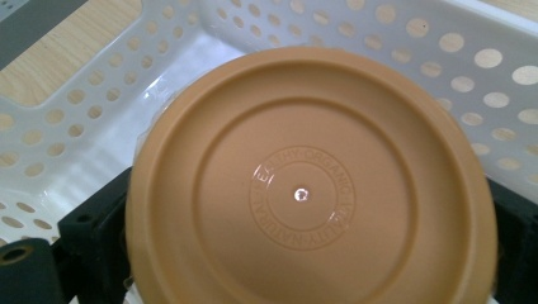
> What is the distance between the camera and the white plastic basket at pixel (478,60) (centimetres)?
10.7 cm
